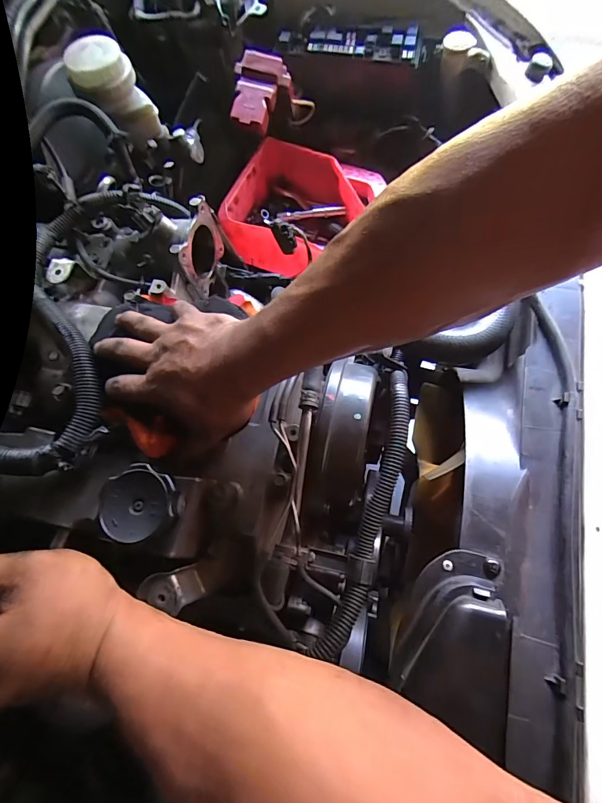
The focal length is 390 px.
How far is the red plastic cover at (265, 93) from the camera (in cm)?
53.9
